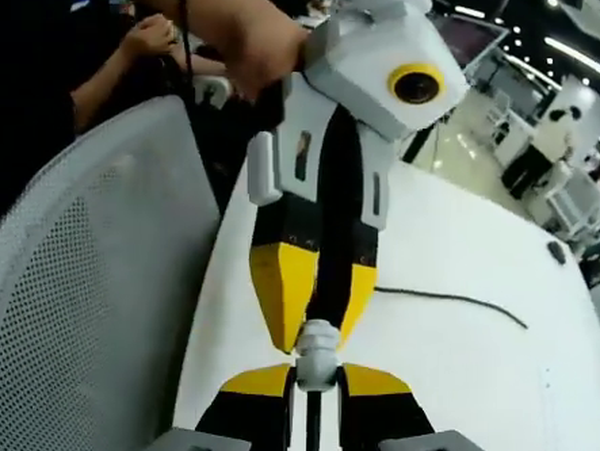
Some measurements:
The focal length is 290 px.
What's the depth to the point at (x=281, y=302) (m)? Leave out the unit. 0.119
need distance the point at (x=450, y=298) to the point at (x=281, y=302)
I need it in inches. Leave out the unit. 14.4
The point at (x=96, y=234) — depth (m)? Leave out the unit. 0.183
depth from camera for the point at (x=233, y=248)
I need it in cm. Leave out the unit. 33.1
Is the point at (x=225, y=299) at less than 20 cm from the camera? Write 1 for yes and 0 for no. 0
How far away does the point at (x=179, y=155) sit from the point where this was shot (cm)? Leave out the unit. 27.2
